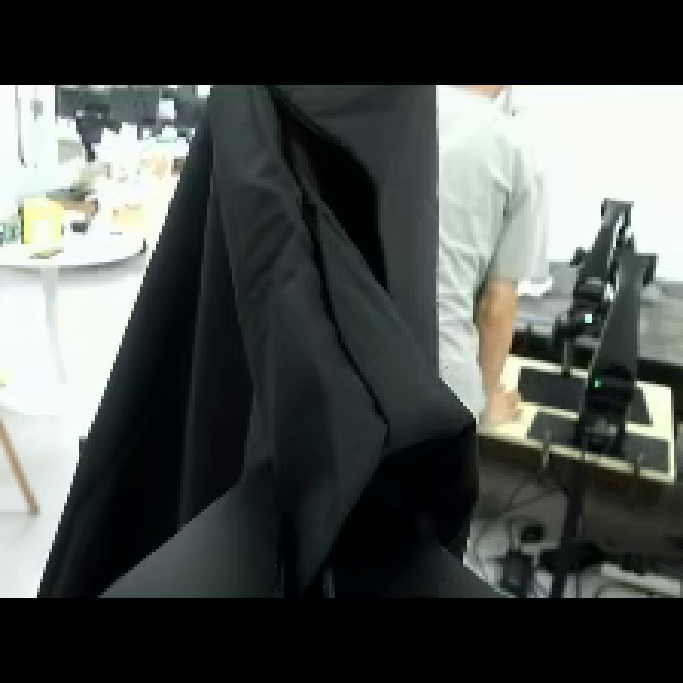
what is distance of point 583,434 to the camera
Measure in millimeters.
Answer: around 1472 mm
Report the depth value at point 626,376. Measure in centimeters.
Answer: around 141.7 cm
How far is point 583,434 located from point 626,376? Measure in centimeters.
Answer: around 14.8 cm
